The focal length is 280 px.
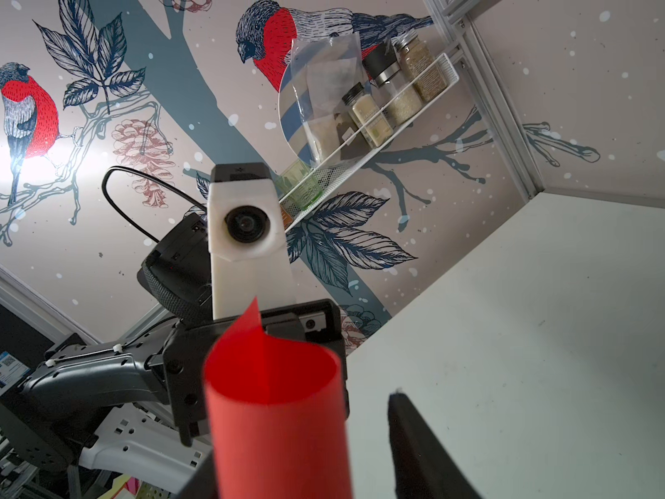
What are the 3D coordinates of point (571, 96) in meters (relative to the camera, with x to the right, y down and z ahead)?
(0.426, -0.254, 0.507)

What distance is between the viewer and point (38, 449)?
0.297 metres

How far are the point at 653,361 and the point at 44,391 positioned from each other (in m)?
0.668

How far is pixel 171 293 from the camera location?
21.5 centimetres

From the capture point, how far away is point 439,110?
63.7 cm

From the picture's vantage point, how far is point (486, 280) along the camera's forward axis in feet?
1.886

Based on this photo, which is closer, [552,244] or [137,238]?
[552,244]

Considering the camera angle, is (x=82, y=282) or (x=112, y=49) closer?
(x=112, y=49)

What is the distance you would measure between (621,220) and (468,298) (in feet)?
0.875

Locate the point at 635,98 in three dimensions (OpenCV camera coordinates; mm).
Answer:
(458, -213, 432)

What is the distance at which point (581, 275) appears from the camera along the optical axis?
1.490ft

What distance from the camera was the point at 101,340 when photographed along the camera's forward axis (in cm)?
64.2

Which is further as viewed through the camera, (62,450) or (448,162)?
(448,162)

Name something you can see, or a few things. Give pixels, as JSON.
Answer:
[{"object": "paper", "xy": [274, 423]}]

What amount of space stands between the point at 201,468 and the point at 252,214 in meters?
0.096

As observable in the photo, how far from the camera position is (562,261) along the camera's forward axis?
49.5 cm

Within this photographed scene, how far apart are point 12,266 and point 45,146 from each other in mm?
250

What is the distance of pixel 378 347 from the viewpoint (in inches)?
25.13
